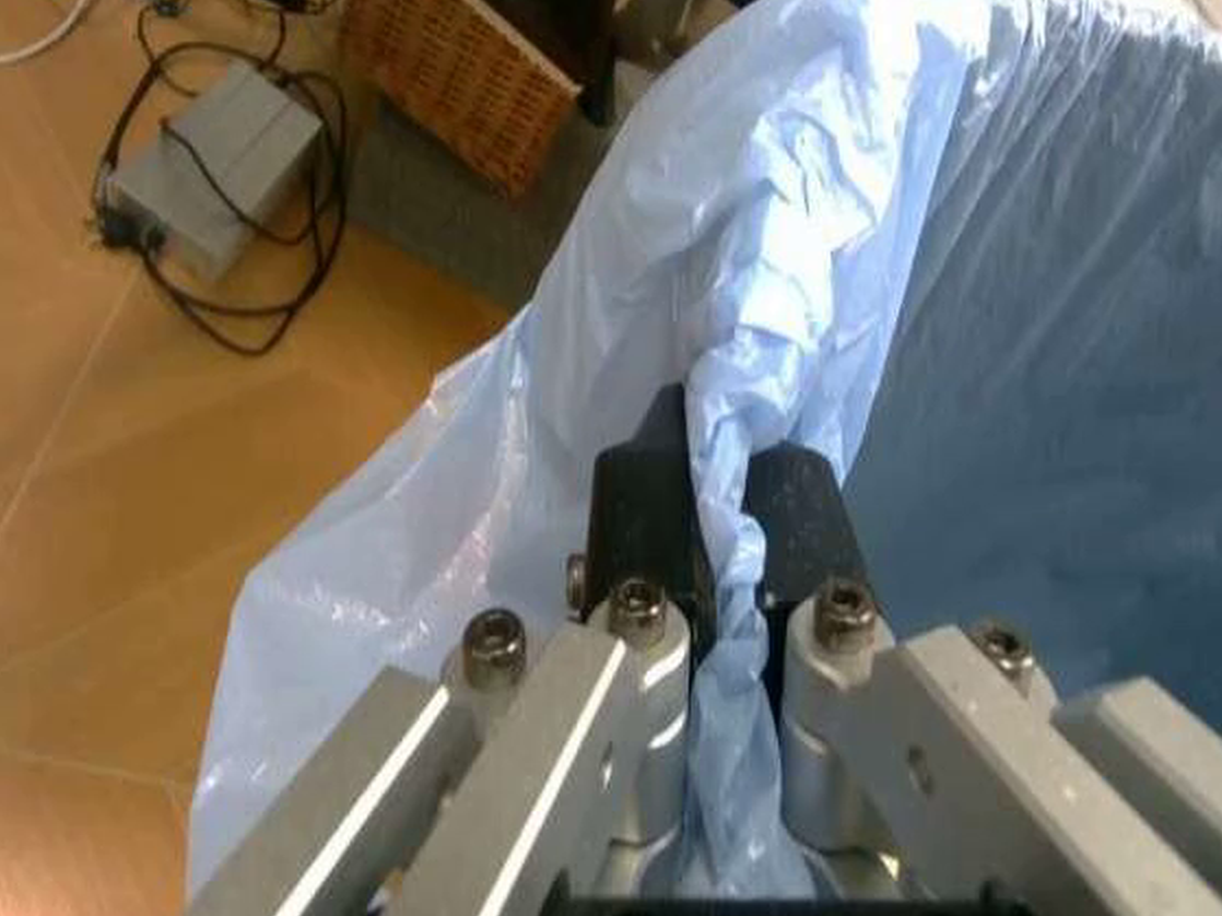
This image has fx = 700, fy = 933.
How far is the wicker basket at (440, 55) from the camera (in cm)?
87.9
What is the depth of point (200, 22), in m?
0.981
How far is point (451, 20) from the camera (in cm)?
85.7
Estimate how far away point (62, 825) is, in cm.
57.7
